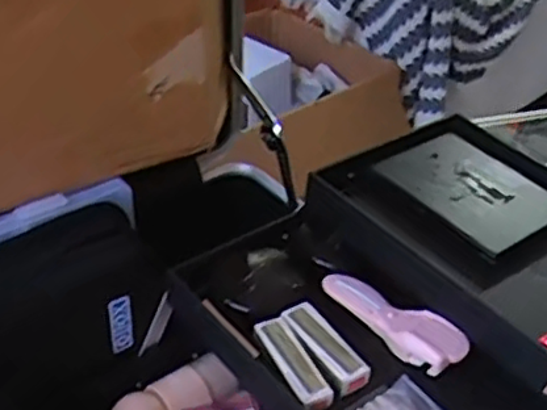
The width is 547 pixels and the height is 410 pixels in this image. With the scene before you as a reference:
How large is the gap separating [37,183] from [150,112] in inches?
3.64

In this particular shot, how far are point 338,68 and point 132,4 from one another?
1.27 meters

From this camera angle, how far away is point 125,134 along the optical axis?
1.779ft

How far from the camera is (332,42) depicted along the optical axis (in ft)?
5.48

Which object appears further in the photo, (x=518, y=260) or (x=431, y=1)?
(x=431, y=1)

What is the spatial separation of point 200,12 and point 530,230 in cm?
27.5

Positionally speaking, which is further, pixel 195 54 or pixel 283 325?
pixel 195 54

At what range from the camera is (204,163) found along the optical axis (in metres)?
0.66

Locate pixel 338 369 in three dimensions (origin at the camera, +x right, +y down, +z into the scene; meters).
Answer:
(0.038, 0.096, 0.450)

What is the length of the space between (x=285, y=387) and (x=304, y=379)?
1.4cm

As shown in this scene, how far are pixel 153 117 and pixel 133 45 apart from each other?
0.06 m

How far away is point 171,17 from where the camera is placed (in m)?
0.50

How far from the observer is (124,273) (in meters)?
0.54

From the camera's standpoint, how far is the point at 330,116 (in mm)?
1711

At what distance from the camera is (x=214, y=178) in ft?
2.10

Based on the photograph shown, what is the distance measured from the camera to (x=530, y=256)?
20.47 inches

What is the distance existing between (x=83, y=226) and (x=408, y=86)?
119.4cm

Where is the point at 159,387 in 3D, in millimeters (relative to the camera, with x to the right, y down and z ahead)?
(-78, 125, 528)

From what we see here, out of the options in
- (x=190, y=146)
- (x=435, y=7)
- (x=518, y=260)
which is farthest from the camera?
(x=435, y=7)

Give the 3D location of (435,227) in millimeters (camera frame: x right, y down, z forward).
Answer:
(113, 16, 537)

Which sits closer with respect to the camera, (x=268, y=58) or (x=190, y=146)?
(x=190, y=146)

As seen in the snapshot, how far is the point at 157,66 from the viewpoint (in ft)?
1.74

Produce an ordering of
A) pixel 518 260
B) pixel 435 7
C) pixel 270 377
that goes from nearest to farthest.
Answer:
pixel 270 377 → pixel 518 260 → pixel 435 7
